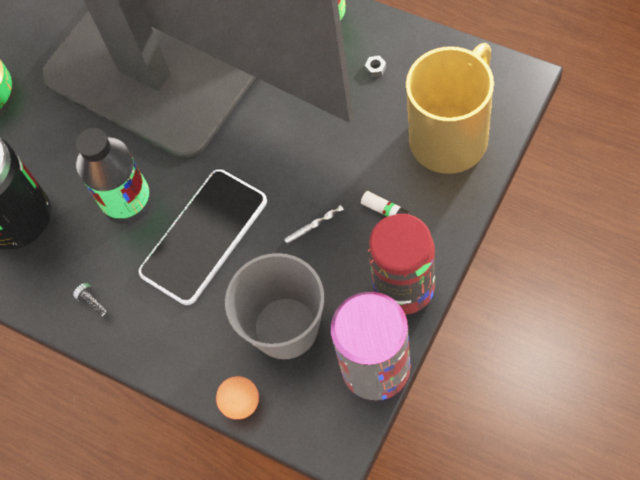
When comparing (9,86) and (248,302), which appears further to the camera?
(9,86)

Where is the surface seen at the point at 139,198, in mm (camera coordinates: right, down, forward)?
(-185, -42, 1082)

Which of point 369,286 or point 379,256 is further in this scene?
point 369,286

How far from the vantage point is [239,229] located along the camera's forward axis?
42.68 inches

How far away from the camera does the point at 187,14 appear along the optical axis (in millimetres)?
1018

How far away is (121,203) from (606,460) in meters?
1.051

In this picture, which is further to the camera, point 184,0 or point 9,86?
point 9,86

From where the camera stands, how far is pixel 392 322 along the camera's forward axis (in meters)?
0.906

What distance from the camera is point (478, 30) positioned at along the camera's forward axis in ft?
6.998

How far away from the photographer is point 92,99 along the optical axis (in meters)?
1.165

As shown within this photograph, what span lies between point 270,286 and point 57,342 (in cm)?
22.5

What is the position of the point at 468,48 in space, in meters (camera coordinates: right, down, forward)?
(0.162, -0.209, 1.155)

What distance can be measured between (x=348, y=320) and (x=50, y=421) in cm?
112.7

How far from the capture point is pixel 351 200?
3.590ft

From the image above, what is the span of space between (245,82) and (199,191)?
13.8 cm

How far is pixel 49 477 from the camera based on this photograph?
72.62 inches

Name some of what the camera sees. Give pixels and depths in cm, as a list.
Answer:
- cup [276, 304]: 105.1 cm
- bottle [112, 177]: 102.5 cm

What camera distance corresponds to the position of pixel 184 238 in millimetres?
1086
